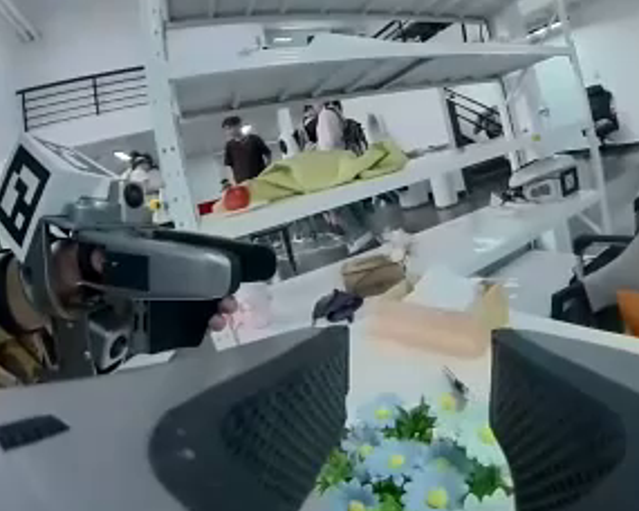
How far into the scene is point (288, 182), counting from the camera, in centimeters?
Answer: The camera is 115.0 centimeters from point (288, 182).
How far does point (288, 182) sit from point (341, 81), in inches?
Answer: ~22.2 inches
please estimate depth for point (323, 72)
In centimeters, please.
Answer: Looks like 111.9 centimeters.
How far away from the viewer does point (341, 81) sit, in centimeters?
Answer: Looks like 133.8 centimeters.
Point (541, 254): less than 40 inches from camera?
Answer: No
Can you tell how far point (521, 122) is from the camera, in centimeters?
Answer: Roughly 182.2 centimeters.
